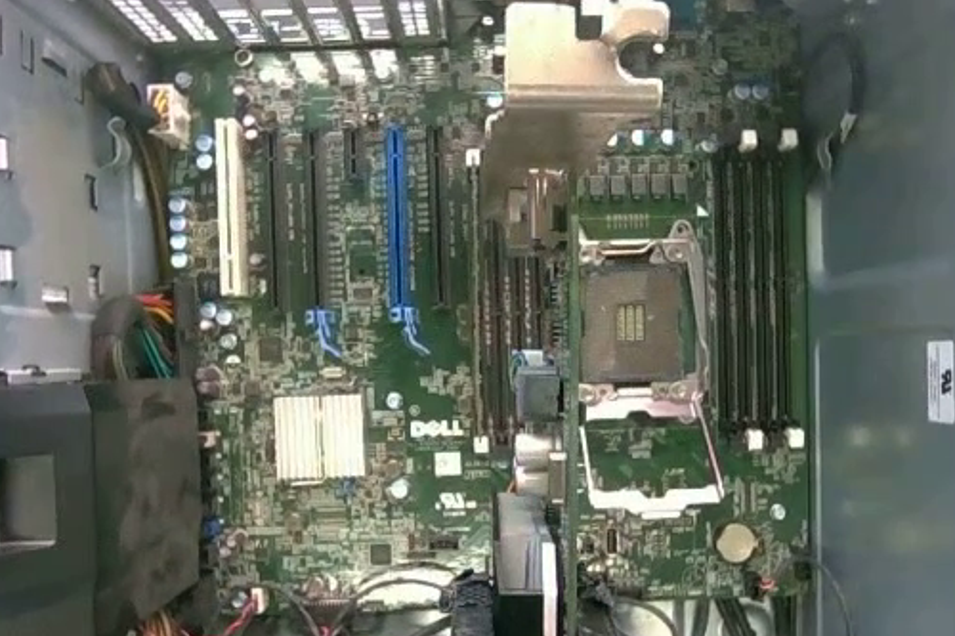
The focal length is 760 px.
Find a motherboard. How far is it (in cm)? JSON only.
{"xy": [382, 356], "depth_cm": 38.0}
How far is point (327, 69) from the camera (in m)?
0.38
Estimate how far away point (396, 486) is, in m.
0.38
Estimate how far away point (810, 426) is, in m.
0.38
